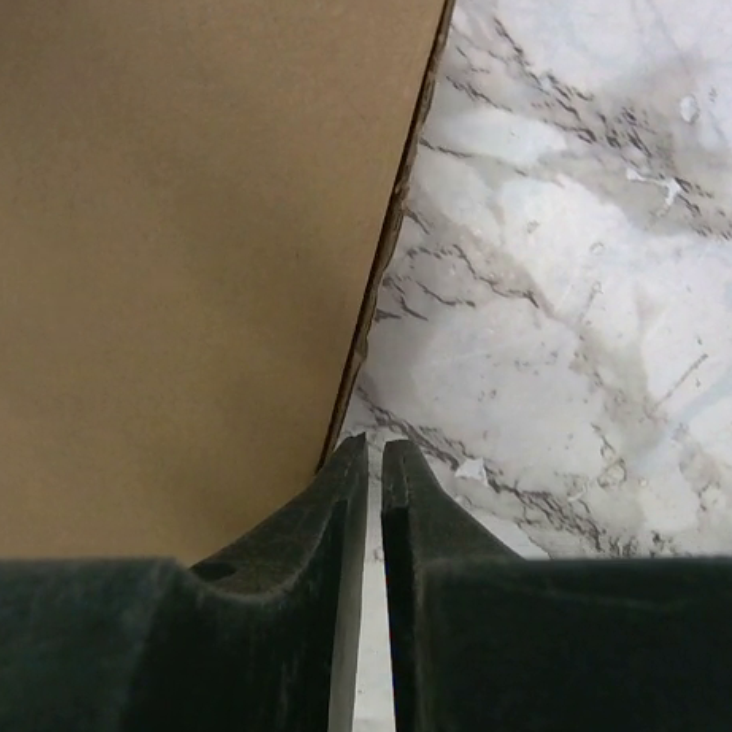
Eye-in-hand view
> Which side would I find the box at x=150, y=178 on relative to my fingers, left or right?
left
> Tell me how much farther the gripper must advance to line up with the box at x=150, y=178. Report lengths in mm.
about 18 mm
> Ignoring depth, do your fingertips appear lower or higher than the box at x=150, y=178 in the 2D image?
lower
